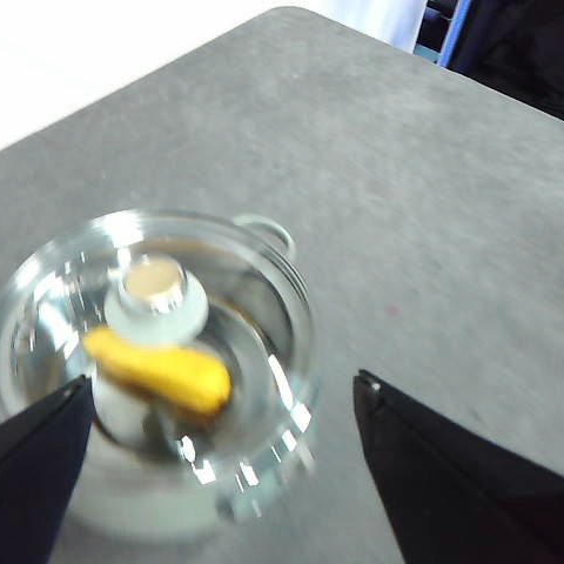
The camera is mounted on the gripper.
After spinning the image half a turn, is the knob on the right-hand side?
=> yes
Panning which way, left or right, would bring the knob through the centre of the view before it exits?
=> left
